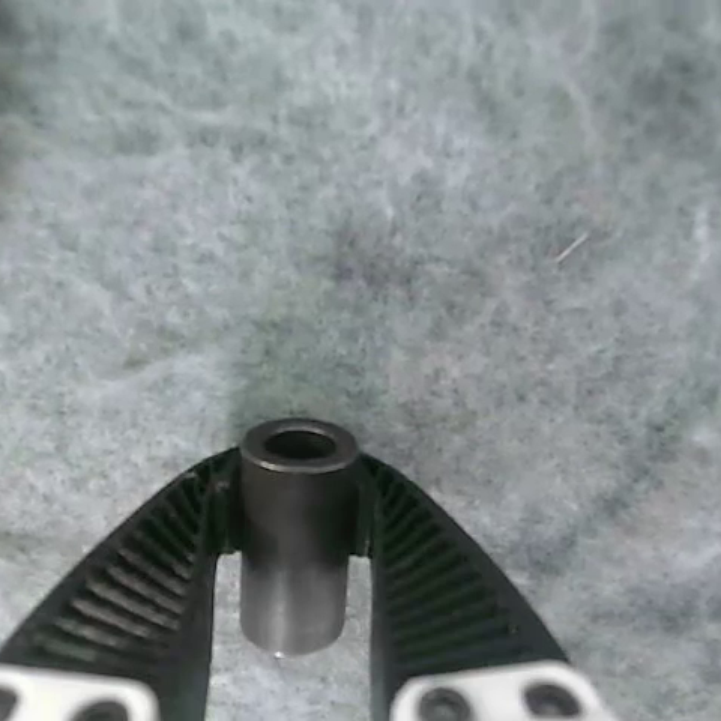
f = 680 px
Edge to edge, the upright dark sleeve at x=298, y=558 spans 0.7 inches.
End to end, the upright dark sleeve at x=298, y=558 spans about 1.6 inches.
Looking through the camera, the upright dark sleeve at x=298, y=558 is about 4.2 inches away.
